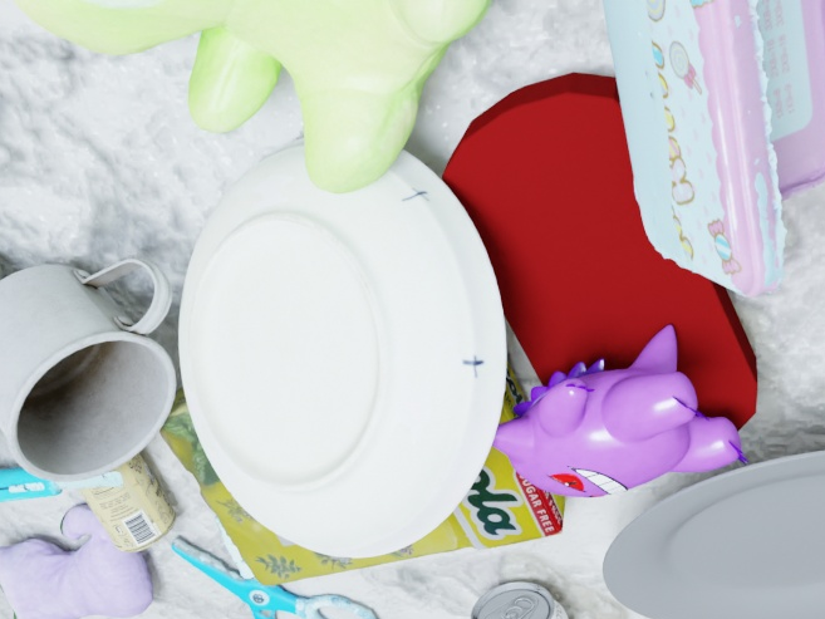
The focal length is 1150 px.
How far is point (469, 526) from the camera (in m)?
0.55
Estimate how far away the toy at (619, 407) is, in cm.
46.8
